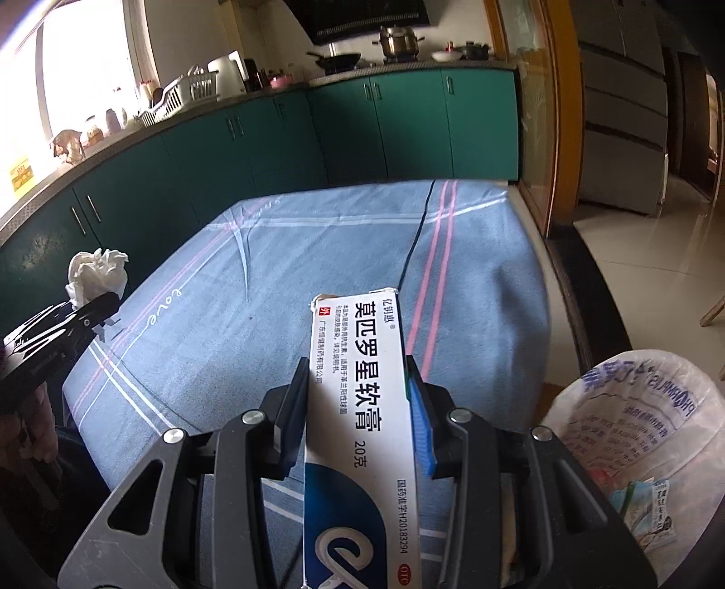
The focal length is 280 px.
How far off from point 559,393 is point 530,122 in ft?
4.92

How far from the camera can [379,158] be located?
1634 mm

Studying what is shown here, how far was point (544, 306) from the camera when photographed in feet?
0.65

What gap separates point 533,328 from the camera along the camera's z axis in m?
0.18

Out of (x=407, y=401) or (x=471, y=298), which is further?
(x=471, y=298)

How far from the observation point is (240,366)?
20.5 cm

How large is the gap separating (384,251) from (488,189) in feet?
0.51

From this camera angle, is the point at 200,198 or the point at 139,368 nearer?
the point at 139,368

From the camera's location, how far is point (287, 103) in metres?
1.28

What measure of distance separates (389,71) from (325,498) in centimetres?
178.0

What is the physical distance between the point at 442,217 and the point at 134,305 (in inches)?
17.82

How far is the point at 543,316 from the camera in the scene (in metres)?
0.19

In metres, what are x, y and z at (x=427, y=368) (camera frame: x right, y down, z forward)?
(0.045, 0.049, 0.175)

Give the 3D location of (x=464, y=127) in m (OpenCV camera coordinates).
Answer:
(0.615, -0.974, 1.335)

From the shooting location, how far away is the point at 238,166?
104.6 cm

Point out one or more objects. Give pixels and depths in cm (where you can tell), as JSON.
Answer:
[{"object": "box", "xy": [363, 408], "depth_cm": 9.6}, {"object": "bin bag", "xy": [635, 408]}]

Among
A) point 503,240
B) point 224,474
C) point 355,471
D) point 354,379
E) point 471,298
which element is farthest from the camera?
point 503,240

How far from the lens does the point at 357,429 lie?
0.09m
